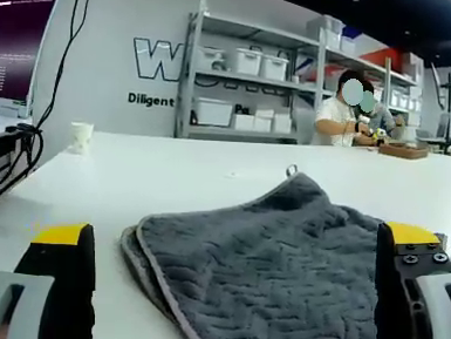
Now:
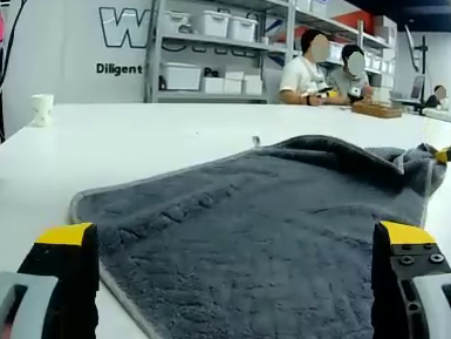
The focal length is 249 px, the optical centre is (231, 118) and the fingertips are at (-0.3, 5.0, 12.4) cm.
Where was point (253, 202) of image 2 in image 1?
[285, 238]
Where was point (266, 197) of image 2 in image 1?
[297, 234]
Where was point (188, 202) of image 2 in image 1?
[227, 236]
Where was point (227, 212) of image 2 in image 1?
[261, 246]
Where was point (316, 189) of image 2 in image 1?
[342, 229]
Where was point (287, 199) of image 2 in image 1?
[316, 237]
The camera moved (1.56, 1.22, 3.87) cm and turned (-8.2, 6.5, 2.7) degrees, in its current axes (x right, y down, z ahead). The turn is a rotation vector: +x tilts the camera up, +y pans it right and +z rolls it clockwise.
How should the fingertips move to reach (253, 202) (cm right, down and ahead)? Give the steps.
Match in image 1: (285, 238)
Lens distortion: too large to triangulate
Depth by eye: about 28.2 cm
Right of the camera: about 2.6 cm
Down from the camera: about 10.0 cm
From the fingertips = (right, down, depth) - fingertips = (2.6, 10.0, 28.2) - (-0.3, 5.0, 12.4) = (2.9, 5.0, 15.8) cm
If I closed now, would that point be between the fingertips? no
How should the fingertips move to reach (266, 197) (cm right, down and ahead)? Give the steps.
Match in image 1: (297, 234)
Lens distortion: too large to triangulate
Depth by eye: about 29.4 cm
Right of the camera: about 4.3 cm
Down from the camera: about 9.8 cm
From the fingertips = (right, down, depth) - fingertips = (4.3, 9.8, 29.4) - (-0.3, 5.0, 12.4) = (4.6, 4.8, 17.0) cm
If I closed now, would that point be between the fingertips? no
